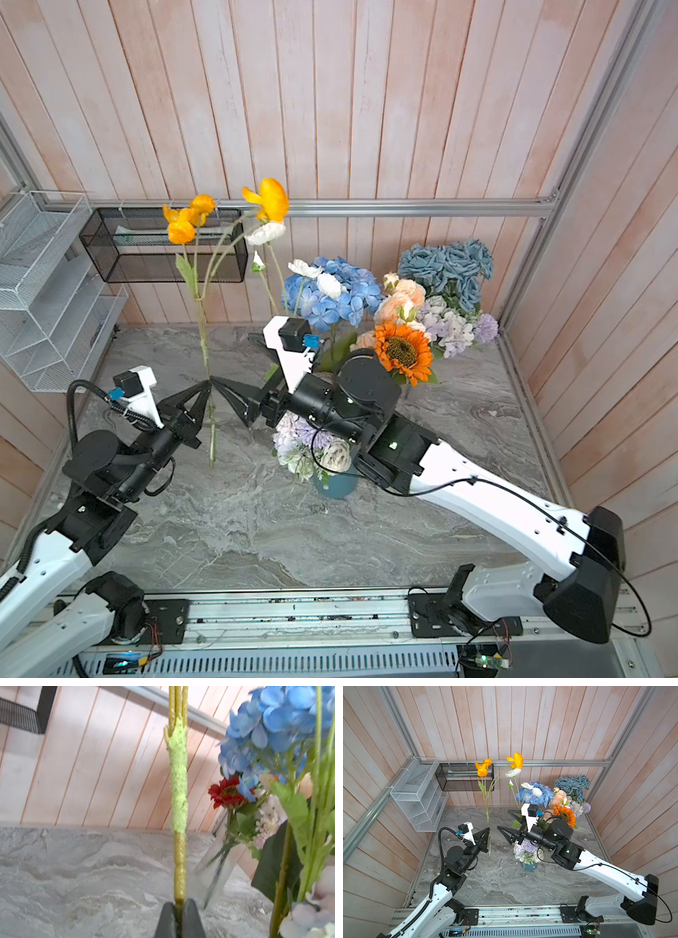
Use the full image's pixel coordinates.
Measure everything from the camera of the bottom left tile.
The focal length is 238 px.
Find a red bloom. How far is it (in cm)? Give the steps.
Position in the image: (228, 792)
Edges: (220, 780), (233, 810)
Size in pixels = √((233 − 220)² + (810 − 780)²) = 33 px
Real size ≈ 7.1 cm
Depth = focal length × real size ÷ size in pixels = 238 × 7.1 ÷ 33 = 51.2 cm
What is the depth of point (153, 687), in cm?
54.4
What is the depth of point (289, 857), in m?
0.266
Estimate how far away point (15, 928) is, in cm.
36.3
